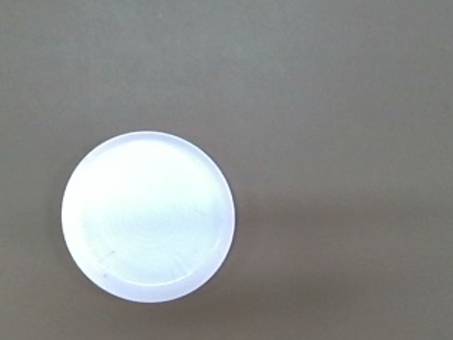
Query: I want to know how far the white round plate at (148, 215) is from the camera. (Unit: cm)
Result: about 60.4 cm
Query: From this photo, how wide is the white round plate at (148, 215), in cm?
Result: about 18.7 cm
